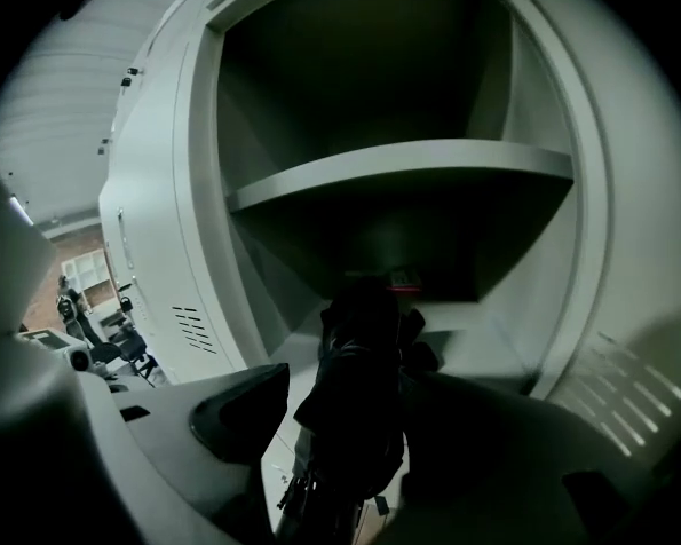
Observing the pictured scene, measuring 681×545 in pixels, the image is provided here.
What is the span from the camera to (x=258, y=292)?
0.677 feet

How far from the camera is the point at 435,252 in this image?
43.8 cm

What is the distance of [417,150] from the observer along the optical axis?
9.9 centimetres

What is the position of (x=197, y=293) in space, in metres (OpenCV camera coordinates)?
(-0.137, 0.019, 0.137)

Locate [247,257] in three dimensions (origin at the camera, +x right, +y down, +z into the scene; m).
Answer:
(-0.111, -0.019, 0.193)

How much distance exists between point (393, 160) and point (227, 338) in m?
0.206

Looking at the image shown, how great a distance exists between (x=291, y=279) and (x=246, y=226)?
0.374 feet

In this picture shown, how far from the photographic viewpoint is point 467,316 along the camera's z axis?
0.240 meters

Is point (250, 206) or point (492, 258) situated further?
point (492, 258)

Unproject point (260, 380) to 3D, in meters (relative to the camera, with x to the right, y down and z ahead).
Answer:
(-0.044, 0.058, 0.079)

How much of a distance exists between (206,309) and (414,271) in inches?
17.19

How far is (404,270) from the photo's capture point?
448mm

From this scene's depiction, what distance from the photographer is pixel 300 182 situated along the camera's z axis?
130 millimetres

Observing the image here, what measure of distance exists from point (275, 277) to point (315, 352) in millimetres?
118

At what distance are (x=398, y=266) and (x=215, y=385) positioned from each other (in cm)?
48.1

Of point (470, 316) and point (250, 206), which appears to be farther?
point (470, 316)

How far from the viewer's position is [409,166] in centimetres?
10.4

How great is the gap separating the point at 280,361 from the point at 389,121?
1.868 feet

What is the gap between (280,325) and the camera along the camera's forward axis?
0.800 feet

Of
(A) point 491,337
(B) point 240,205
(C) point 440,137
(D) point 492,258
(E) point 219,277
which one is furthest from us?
(C) point 440,137

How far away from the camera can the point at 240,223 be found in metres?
0.182

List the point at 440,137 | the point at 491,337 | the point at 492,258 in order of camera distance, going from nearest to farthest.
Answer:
the point at 491,337, the point at 492,258, the point at 440,137
